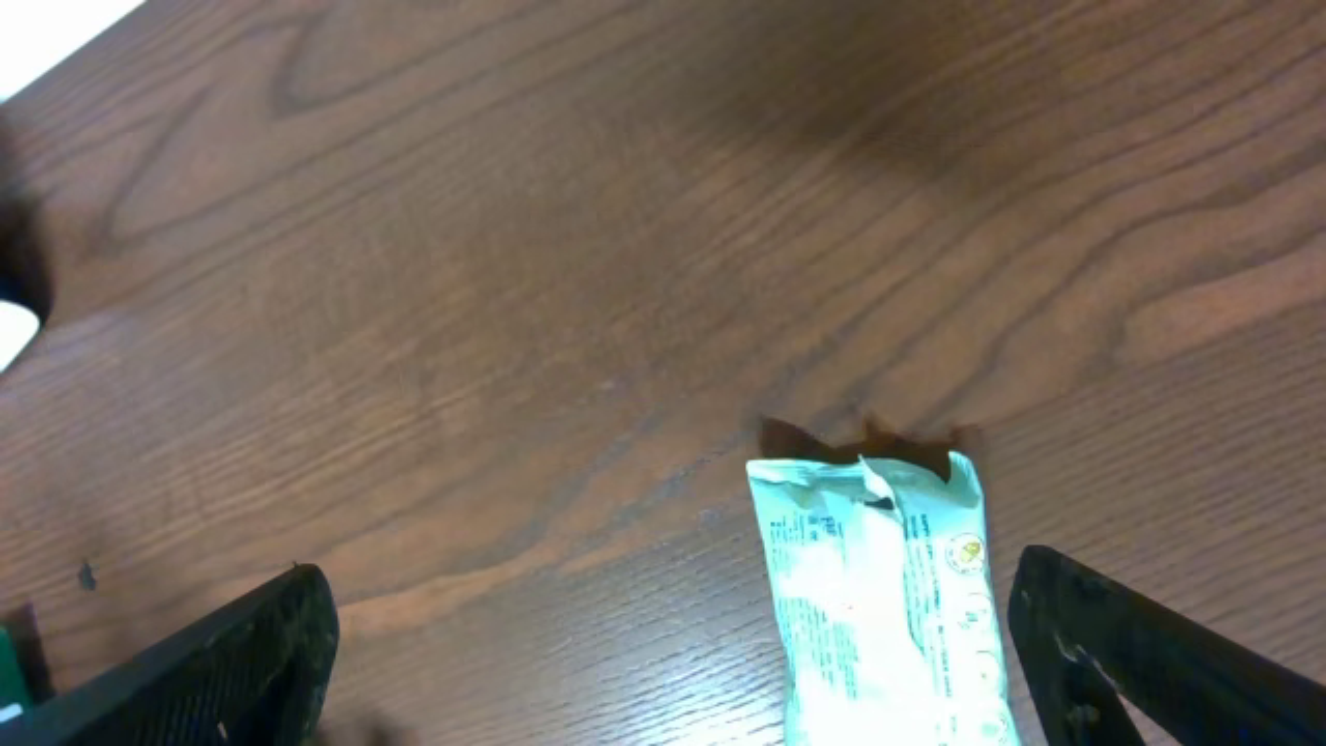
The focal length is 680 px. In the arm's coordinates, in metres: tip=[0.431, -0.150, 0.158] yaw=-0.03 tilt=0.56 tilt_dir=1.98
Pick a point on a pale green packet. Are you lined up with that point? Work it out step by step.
Pale green packet: pixel (873, 531)
Going straight down, the gripper lands at: (767, 500)
Error right in the picture ≈ 0.034 m
Error up in the picture ≈ -0.008 m
Picture right, in the arm's axes = (cos(yaw), sin(yaw)) = (cos(-0.03), sin(-0.03)) = (1.000, -0.030)
Picture up, in the arm's axes = (-sin(yaw), cos(yaw)) = (0.030, 1.000)
Move = error right * picture right + error up * picture up = 0.034 * (1.000, -0.030) + (-0.008) * (0.030, 1.000) = (0.034, -0.009) m
New position = tip + move = (0.431, -0.150) + (0.034, -0.009) = (0.465, -0.159) m
Distance to move = sqrt(0.034^2 + (-0.009)^2) = 0.035 m
Lined up (within 0.02 m)? 0.035 >= 0.02, so no
